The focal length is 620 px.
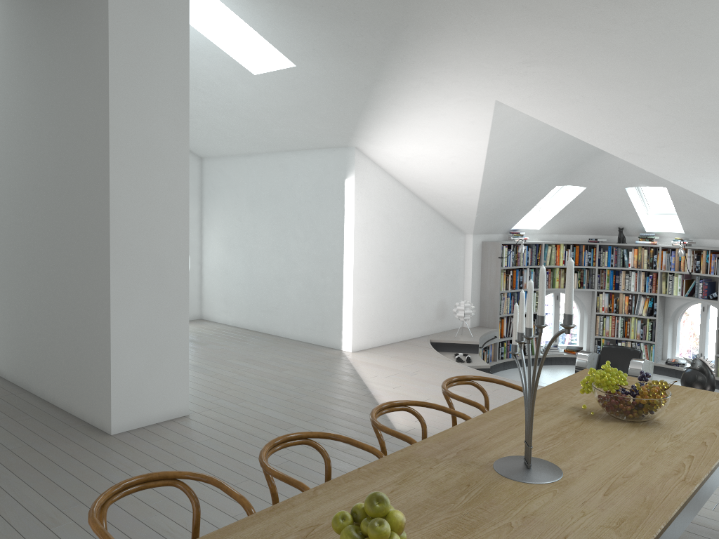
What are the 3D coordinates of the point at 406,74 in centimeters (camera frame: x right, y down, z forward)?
(45, -166, 585)

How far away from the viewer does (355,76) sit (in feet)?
20.2

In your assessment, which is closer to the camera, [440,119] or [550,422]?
[550,422]

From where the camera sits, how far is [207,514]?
3663 mm

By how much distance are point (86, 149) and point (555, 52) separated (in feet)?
12.5

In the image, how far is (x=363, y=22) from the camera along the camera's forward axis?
5270mm

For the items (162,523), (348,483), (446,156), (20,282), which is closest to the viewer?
(348,483)

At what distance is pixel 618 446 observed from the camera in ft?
8.90

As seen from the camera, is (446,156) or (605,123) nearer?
(605,123)

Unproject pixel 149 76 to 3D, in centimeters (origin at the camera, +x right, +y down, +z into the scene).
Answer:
(-168, -139, 499)

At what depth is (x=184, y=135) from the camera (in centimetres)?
525

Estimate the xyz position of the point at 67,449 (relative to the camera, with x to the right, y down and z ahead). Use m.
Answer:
(-2.17, 1.47, 4.61)

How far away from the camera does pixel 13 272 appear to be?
619 cm

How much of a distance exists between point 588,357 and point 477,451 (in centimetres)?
624

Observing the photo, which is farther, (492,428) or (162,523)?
(162,523)

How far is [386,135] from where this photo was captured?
7221 mm

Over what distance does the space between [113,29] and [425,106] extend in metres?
3.00

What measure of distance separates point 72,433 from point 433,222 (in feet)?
18.7

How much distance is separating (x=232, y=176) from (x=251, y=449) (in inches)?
222

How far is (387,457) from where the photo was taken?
254 cm

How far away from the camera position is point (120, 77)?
481 centimetres

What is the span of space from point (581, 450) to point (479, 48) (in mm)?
3536

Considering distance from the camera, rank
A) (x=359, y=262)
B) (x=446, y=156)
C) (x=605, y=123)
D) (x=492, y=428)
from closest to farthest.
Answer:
(x=492, y=428), (x=605, y=123), (x=446, y=156), (x=359, y=262)
